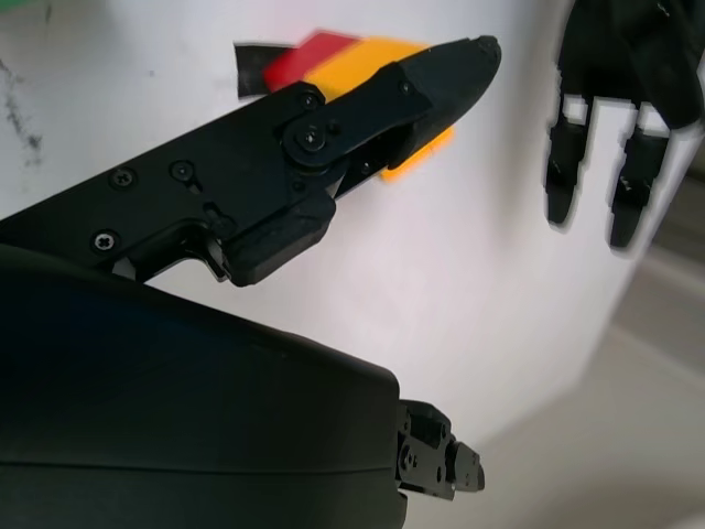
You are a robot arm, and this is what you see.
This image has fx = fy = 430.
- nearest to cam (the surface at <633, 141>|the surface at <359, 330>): The surface at <633, 141>
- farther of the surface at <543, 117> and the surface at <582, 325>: The surface at <582, 325>
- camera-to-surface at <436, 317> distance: 48.5 centimetres
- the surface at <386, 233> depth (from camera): 37.6 centimetres
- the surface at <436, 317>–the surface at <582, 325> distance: 40.3 centimetres
